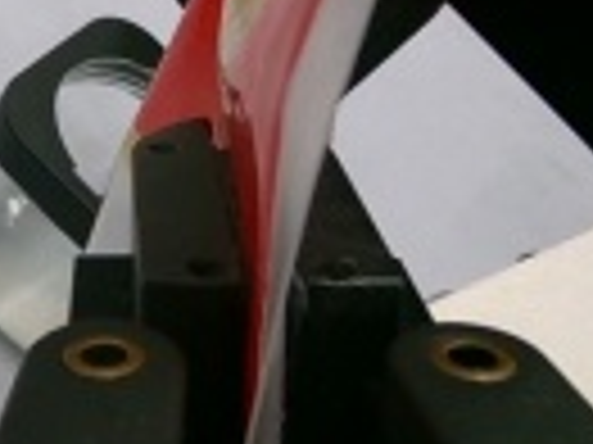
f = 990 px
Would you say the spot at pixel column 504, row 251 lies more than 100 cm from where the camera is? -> No
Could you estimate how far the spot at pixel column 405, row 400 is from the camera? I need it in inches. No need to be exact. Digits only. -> 3
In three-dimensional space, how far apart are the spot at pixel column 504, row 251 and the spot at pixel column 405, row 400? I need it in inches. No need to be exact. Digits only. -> 18
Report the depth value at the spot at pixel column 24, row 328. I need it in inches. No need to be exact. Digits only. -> 12
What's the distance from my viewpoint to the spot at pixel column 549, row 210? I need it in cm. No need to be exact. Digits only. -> 56
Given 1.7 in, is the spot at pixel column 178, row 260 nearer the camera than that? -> No
